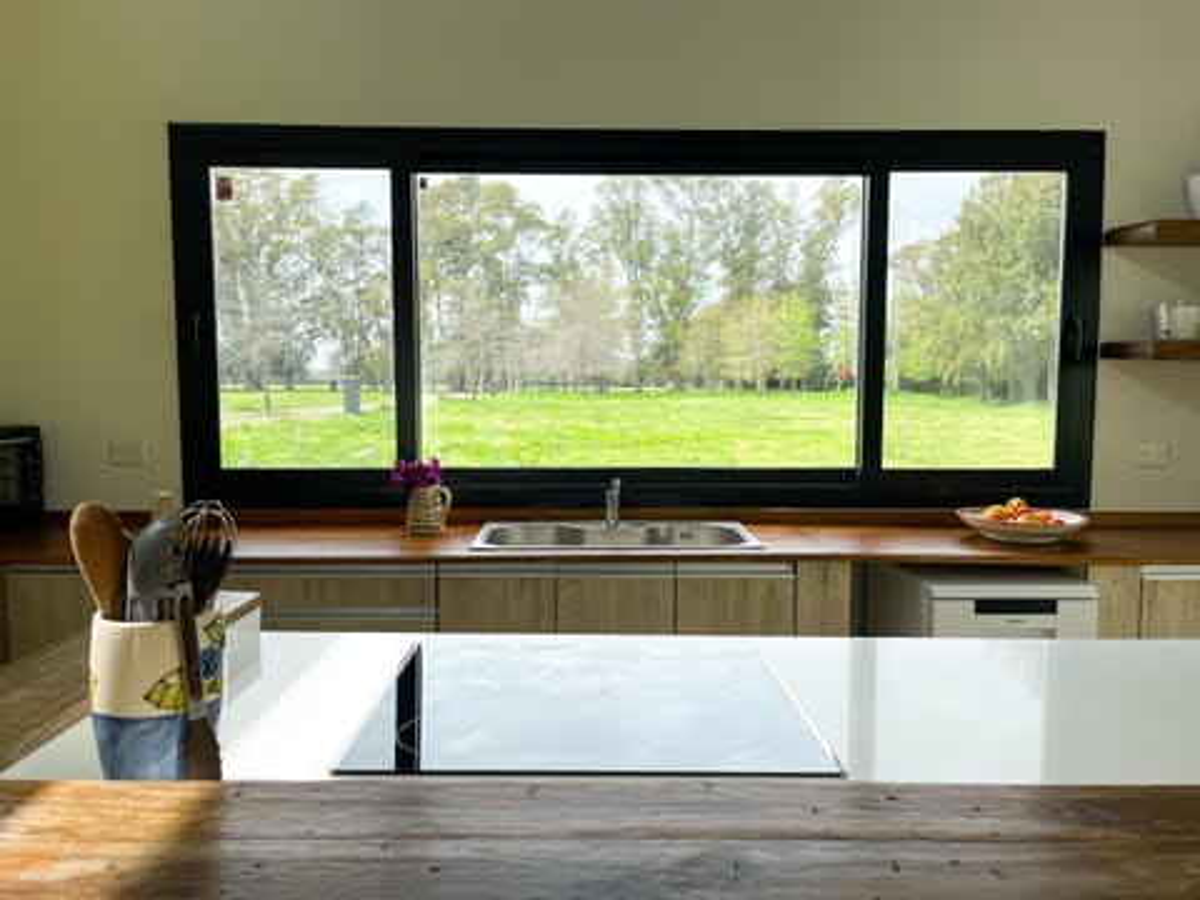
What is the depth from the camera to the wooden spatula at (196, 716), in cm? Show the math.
Edges: (190, 598), (194, 780)
Physical span across the line of sight ≈ 20.5 cm
Apparent span = √((194 - 190)² + (780 - 598)²) = 182 px
Focal length ≈ 940 px
Depth = focal length · physical span / apparent span = 940 · 20.5 / 182 = 105.9 cm
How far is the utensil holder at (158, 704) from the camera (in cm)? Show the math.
Edges: (156, 621), (156, 780)
Physical span across the line of sight ≈ 17.7 cm
Apparent span = 780 - 621 = 159 px
Depth = focal length · physical span / apparent span = 940 · 17.7 / 159 = 104.6 cm
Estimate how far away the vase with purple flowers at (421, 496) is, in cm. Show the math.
Edges: (421, 459), (421, 534)
Physical span across the line of sight ≈ 27.1 cm
Apparent span = 534 - 459 = 75 px
Depth = focal length · physical span / apparent span = 940 · 27.1 / 75 = 339.7 cm
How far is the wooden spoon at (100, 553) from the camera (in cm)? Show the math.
Edges: (103, 504), (103, 618)
Physical span across the line of sight ≈ 12.8 cm
Apparent span = 618 - 504 = 114 px
Depth = focal length · physical span / apparent span = 940 · 12.8 / 114 = 105.5 cm
